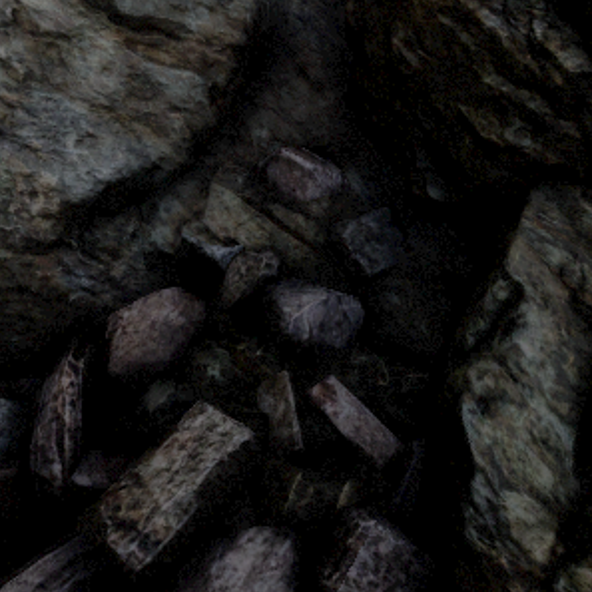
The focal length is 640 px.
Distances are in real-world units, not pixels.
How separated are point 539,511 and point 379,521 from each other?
101cm

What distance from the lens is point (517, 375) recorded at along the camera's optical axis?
3229 mm

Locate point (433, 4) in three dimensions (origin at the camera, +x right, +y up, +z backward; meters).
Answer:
(0.96, 1.97, -4.30)

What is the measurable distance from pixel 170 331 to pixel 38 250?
1.10m

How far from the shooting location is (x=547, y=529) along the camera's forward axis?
8.88 feet

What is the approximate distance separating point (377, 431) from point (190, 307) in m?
1.66

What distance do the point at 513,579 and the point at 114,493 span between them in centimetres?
223

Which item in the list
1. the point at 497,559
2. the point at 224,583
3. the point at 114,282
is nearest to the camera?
the point at 497,559

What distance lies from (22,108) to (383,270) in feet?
9.29

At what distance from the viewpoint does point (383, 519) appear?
3560 mm

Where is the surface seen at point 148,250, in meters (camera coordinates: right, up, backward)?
(-1.09, 0.34, -5.06)

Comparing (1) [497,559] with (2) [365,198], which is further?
(2) [365,198]

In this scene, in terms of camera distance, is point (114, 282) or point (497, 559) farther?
point (114, 282)

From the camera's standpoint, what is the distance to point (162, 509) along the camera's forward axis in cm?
358

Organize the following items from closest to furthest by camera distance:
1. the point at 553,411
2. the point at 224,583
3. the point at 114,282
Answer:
1. the point at 553,411
2. the point at 224,583
3. the point at 114,282

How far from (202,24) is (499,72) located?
2.54 m

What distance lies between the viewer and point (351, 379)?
4.46m

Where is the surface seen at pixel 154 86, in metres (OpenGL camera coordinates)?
(-1.07, 1.63, -5.20)

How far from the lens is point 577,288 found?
139 inches

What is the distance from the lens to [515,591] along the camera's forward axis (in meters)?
2.64

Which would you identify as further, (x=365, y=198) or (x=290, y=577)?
(x=365, y=198)

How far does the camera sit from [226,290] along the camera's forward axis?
4.88m

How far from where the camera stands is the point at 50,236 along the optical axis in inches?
190
